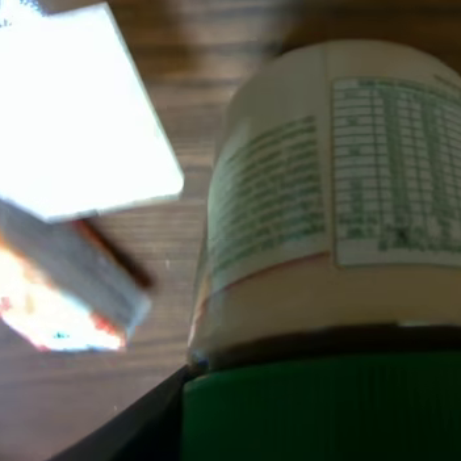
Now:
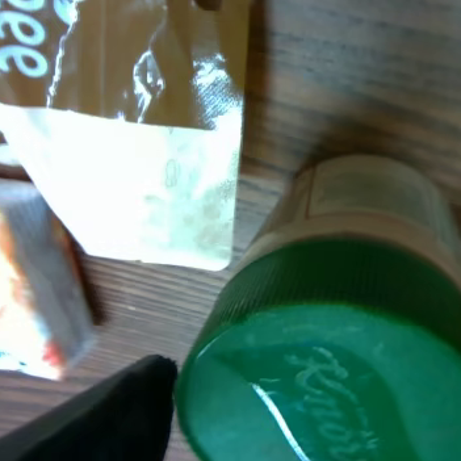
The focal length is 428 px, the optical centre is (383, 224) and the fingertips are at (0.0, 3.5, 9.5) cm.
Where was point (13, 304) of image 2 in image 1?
[32, 285]
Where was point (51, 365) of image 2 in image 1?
[109, 334]
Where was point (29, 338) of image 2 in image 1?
[72, 314]
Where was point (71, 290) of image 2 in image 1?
[97, 260]
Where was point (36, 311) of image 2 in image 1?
[60, 288]
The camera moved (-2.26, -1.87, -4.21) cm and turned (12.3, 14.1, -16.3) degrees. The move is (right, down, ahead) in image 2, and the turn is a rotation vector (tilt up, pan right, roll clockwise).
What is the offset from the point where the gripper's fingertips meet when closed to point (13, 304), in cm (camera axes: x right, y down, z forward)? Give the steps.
In image 1: (32, 285)
Lens distortion: small
With the camera's turn undone = (32, 285) rotated by (-12.3, -14.1, 16.3) degrees = (-232, 258)
Disparity in x = -232 - 13 = -245 px
Pixels from centre = -232 - 383 = -615 px
Depth = (focal length · move right - pixels from centre · move ahead) / disparity = (428 · (-2.26) - (-615) · (-4.21)) / (-245) = (-967.28 - 2589.15) / (-245) = -3556.43 / (-245) = 14.5 cm
Right of the camera ≈ -12.7 cm
Down from the camera ≈ 2.7 cm
Offset = (right, down, depth) - fingertips = (-12.7, 2.7, 14.5) - (0.0, 3.5, 9.5) = (-12.7, -0.8, 5.0) cm
Between the fingers? no
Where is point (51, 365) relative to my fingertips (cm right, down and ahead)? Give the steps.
In image 1: (109, 334)
Lens distortion: small
With the camera's turn undone = (109, 334) rotated by (-12.3, -14.1, 16.3) degrees = (-146, 350)
Disparity in x = -146 - 51 = -197 px
Pixels from centre = -146 - 383 = -529 px
Depth = (focal length · move right - pixels from centre · move ahead) / disparity = (428 · (-2.26) - (-529) · (-4.21)) / (-197) = (-967.28 - 2227.09) / (-197) = -3194.37 / (-197) = 16.2 cm
Right of the camera = (x - centre x) · depth / focal length = (51 - 383) · 16.2 / 428 = -12.6 cm
Down from the camera = (y - centre y) · depth / focal length = (365 - 224) · 16.2 / 428 = 5.3 cm
Offset = (right, down, depth) - fingertips = (-12.6, 5.3, 16.2) - (0.0, 3.5, 9.5) = (-12.6, 1.8, 6.7) cm
Between the fingers? no
